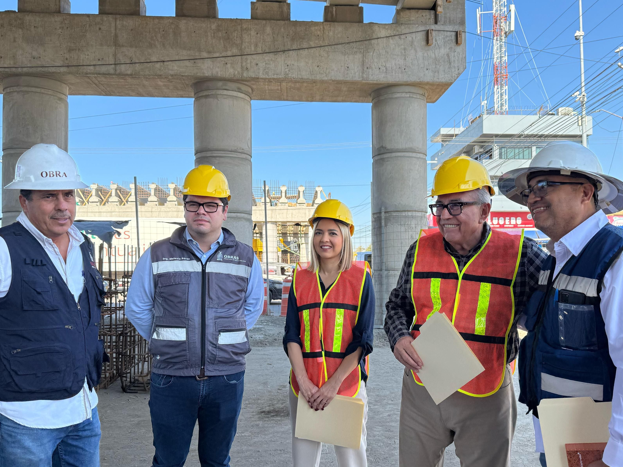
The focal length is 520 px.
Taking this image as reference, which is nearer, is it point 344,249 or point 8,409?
point 8,409

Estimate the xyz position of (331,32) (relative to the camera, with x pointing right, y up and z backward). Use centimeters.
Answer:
(42, 408, -1073)

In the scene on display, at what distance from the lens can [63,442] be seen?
2634 mm

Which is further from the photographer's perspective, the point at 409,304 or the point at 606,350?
the point at 409,304

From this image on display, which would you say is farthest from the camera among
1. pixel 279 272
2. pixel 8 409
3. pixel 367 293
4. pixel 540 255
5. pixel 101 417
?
pixel 279 272

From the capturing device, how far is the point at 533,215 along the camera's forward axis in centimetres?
235

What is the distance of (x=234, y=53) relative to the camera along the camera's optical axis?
1065cm

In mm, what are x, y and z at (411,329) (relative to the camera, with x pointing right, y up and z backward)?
(595, -573, -3049)

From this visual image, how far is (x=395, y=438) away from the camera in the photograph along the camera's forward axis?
17.1 feet

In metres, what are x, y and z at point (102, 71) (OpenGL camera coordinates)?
(-4.07, 3.16, -10.52)

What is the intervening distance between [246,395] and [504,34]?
73.5 m

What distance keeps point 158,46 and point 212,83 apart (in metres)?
1.22

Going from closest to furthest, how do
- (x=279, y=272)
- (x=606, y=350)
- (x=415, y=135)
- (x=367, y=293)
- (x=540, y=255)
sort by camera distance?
(x=606, y=350) → (x=540, y=255) → (x=367, y=293) → (x=415, y=135) → (x=279, y=272)

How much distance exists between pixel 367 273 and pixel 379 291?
830cm

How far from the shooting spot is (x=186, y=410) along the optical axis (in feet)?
10.4

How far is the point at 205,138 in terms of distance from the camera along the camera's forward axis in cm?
1074

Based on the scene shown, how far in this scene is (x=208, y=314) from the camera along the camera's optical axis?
127 inches

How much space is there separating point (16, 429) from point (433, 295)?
2.14 metres

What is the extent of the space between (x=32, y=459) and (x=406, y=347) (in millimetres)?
1886

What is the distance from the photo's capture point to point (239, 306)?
342 centimetres

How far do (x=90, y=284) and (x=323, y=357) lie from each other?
4.71ft

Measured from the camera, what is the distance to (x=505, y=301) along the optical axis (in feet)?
8.96
